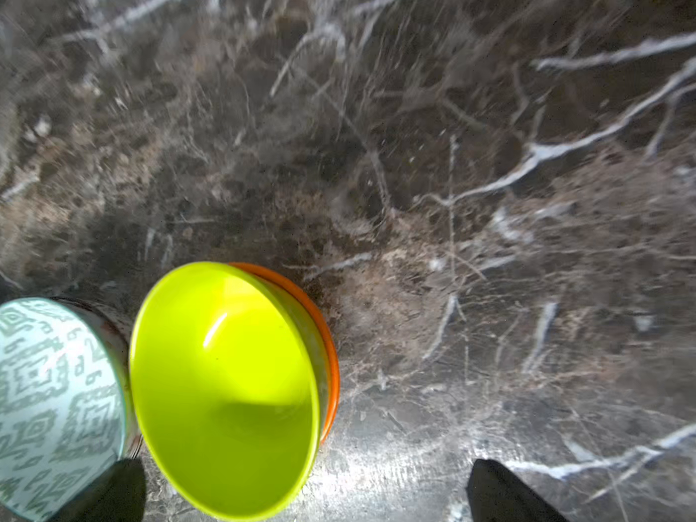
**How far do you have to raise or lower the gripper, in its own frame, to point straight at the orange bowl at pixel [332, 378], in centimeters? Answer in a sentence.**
The gripper's vertical error to the orange bowl at pixel [332, 378], expressed in its own frame, is 2.9 cm down.

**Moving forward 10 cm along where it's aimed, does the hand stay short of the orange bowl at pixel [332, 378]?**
no

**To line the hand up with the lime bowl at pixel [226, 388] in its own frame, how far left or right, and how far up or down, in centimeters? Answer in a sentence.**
In gripper coordinates, pointing the fingers straight at the lime bowl at pixel [226, 388] calls for a shift of 4.9 cm to the left and 6.4 cm down.

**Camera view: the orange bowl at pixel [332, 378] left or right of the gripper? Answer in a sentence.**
From the hand's current position, the orange bowl at pixel [332, 378] is to the right.

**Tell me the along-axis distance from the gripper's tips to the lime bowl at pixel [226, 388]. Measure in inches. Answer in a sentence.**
In the gripper's forward direction, the gap from the tips to the lime bowl at pixel [226, 388] measures 3.9 in.

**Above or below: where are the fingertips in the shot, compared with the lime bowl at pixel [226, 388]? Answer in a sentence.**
The fingertips appear below the lime bowl at pixel [226, 388] in the shot.

